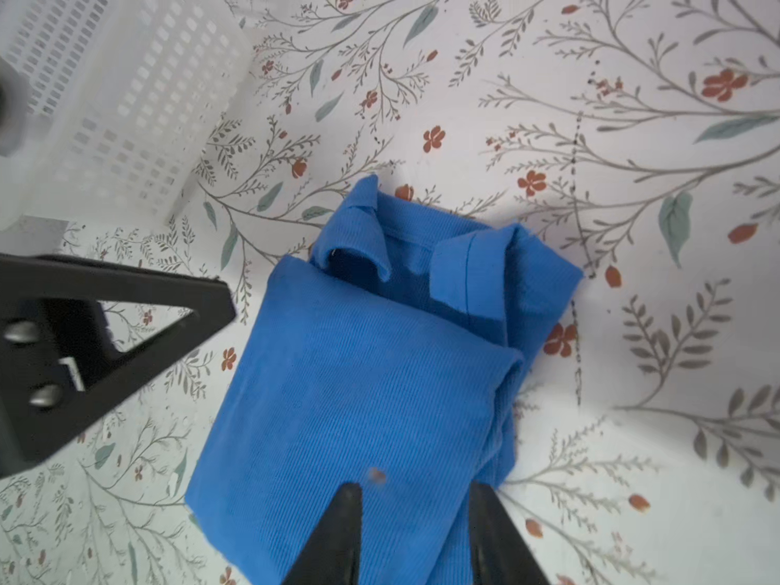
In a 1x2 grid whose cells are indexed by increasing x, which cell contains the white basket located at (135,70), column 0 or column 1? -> column 0
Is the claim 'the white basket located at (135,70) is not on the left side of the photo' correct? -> no
